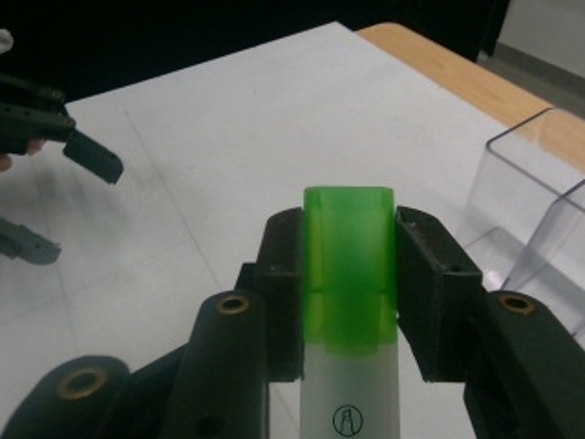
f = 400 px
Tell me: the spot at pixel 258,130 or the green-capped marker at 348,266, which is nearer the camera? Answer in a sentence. In the comparison between the spot at pixel 258,130 and the green-capped marker at 348,266, the closer to the camera is the green-capped marker at 348,266.
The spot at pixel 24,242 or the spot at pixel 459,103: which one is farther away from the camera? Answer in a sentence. Comparing the spot at pixel 24,242 with the spot at pixel 459,103, the object at greater depth is the spot at pixel 459,103.
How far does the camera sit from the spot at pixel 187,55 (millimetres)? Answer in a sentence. In camera coordinates, the spot at pixel 187,55 has a depth of 869 millimeters.
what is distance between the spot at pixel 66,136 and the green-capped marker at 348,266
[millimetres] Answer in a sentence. As the crow flies, the spot at pixel 66,136 to the green-capped marker at 348,266 is 257 millimeters.
